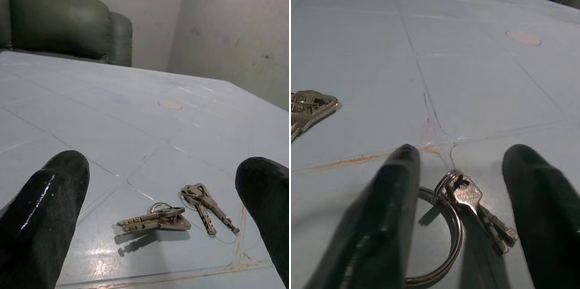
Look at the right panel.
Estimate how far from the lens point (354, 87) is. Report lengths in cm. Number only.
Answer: 16.3
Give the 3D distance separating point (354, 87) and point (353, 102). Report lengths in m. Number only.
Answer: 0.018
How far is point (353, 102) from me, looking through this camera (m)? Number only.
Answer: 0.151
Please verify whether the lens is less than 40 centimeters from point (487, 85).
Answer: Yep.
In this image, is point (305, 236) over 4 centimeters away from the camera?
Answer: Yep.
